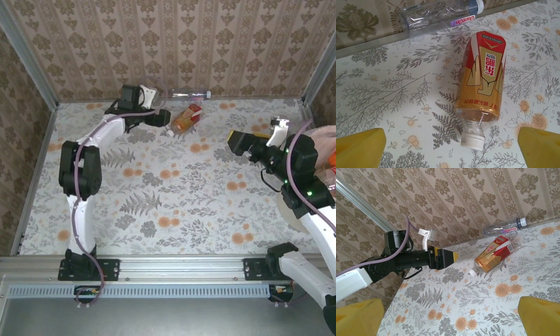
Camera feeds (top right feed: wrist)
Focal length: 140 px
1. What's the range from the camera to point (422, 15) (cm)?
Looks like 25.1 cm.
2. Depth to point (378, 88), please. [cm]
21.7 cm.
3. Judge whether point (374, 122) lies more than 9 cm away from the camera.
Yep.
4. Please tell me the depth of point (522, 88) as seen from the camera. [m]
0.277 m from the camera.
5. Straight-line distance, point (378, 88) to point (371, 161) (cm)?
It comes to 16.0 cm.
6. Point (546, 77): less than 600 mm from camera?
Yep.
